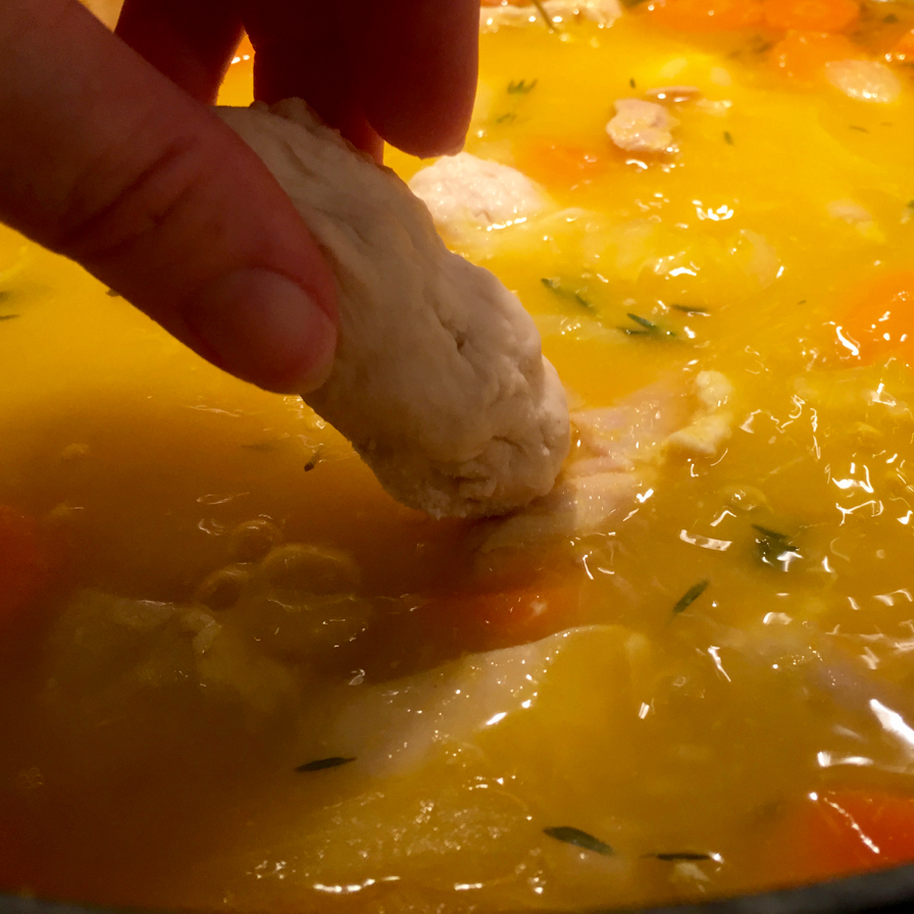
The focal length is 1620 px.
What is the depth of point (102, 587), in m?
0.22
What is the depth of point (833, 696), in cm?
20.1
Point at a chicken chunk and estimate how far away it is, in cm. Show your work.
Pixel: (417, 335)
Opposite edges: (283, 102), (518, 506)
Size in pixels = √((518 - 283)² + (506 - 102)²) = 467 px
Real size ≈ 5.9 cm
Depth = focal length · real size / size in pixels = 1620 · 5.9 / 467 = 20.5 cm
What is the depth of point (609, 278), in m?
0.27
